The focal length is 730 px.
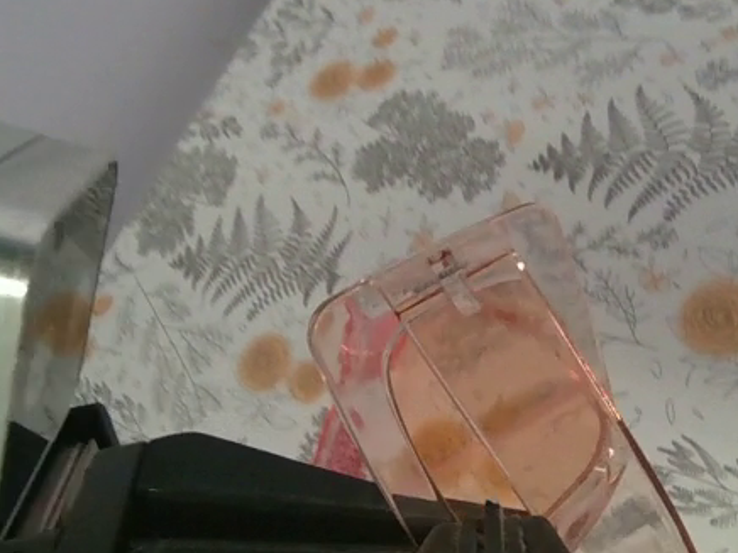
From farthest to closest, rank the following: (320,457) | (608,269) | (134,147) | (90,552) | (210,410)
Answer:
(134,147)
(210,410)
(320,457)
(608,269)
(90,552)

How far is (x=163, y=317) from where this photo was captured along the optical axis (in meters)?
0.563

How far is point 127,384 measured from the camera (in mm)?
548

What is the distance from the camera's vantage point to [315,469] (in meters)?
0.138

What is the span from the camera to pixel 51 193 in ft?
0.313

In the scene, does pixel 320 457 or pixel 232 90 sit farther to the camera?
pixel 232 90

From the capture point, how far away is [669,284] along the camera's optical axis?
0.385 meters

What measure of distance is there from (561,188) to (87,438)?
0.351 m

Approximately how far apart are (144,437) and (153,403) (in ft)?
0.078

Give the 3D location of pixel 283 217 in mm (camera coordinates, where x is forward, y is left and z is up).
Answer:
(553, 60, 43)

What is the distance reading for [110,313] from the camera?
593 millimetres

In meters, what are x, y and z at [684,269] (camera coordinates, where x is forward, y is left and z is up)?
(0.384, -0.176, 0.004)

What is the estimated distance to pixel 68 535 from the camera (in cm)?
11.7

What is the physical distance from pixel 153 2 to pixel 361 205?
0.978 ft

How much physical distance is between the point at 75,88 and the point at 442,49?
30.5cm

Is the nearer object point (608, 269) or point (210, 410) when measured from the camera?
point (608, 269)

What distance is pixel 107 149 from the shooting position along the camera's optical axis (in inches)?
26.49

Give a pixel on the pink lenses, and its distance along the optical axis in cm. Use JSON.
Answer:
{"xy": [508, 381], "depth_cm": 11.8}
